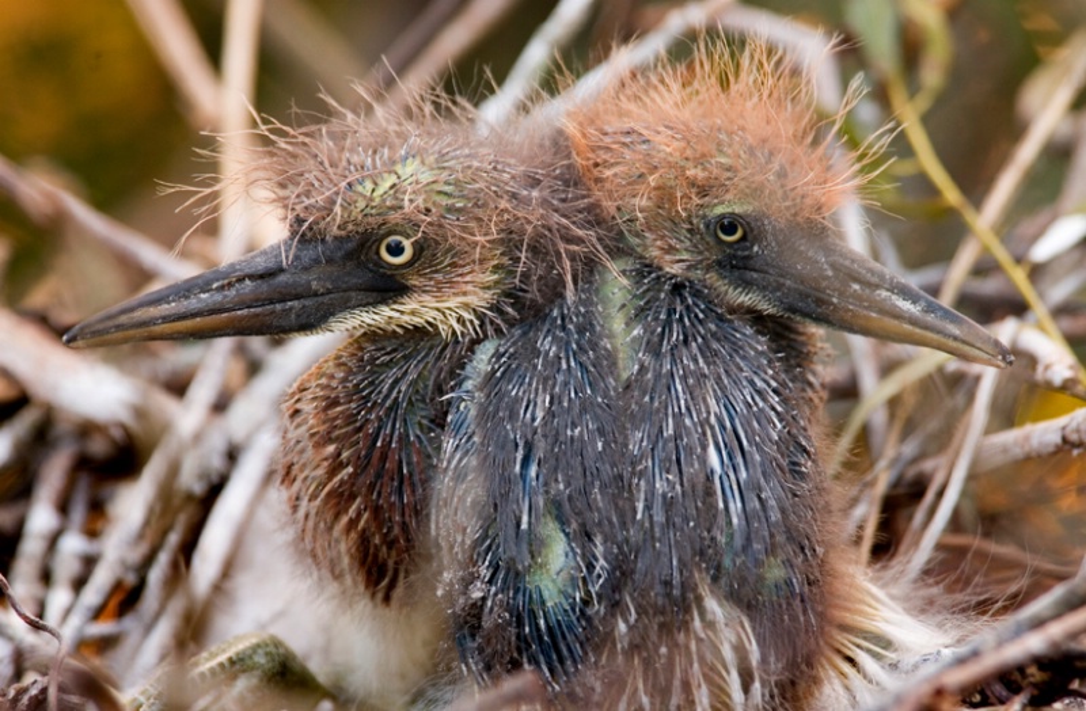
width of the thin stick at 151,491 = 0.7 centimeters
